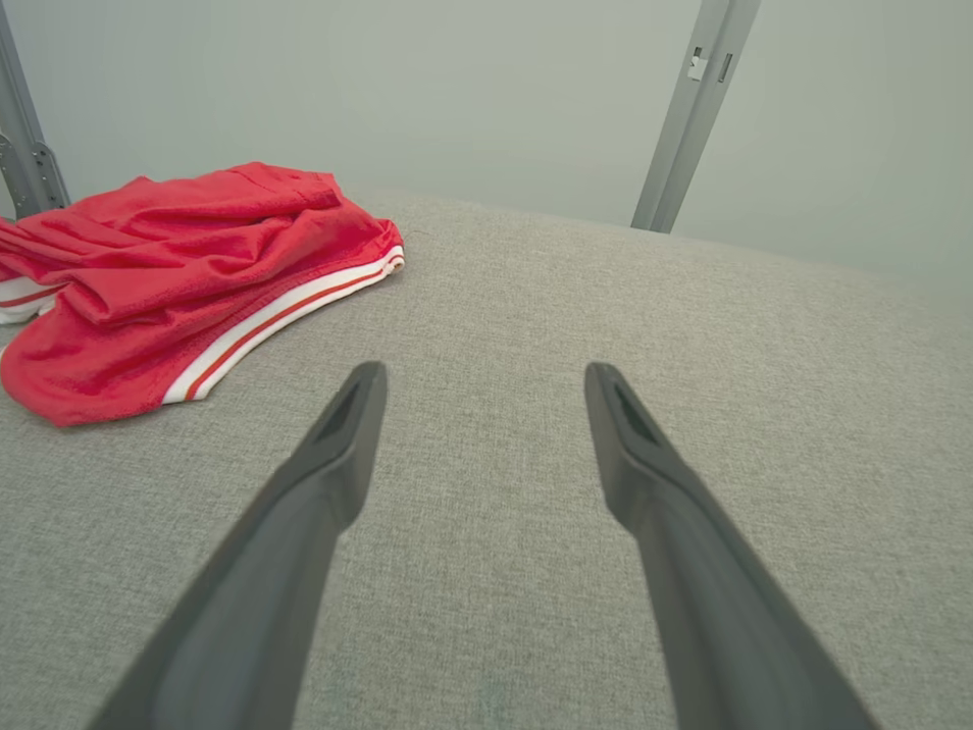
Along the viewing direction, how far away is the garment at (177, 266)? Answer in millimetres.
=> 236
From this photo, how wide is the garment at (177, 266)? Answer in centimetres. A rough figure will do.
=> 19
